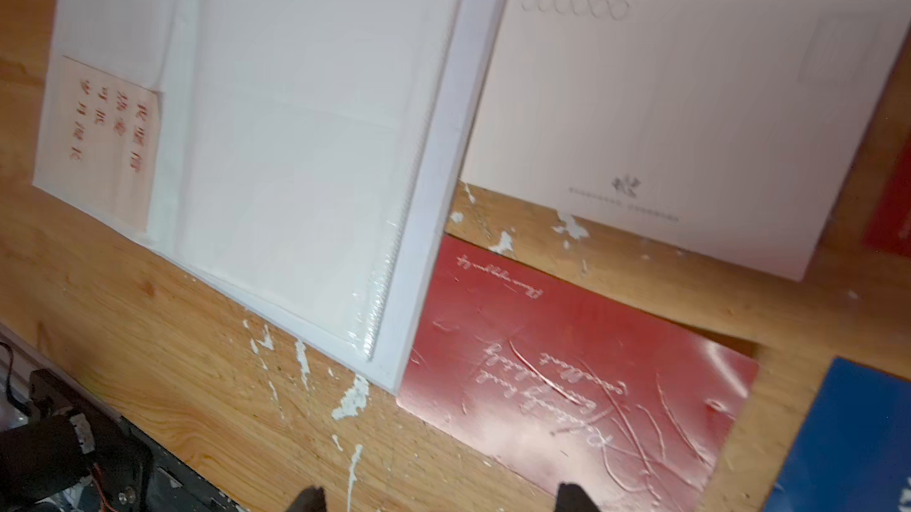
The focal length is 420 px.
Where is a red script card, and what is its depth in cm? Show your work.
Position in the image: (577, 390)
Edge pixels: (522, 477), (605, 298)
Apparent size = sqrt((605 - 522)^2 + (477 - 298)^2) = 197 px
Real size ≈ 9.2 cm
Depth = focal length * real size / apparent size = 420 * 9.2 / 197 = 19.6 cm
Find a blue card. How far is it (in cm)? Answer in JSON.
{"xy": [910, 509], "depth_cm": 14.7}
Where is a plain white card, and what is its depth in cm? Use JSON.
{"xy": [689, 117], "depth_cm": 17.0}
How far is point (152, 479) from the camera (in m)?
0.358
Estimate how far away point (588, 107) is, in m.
0.186
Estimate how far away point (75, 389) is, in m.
0.410
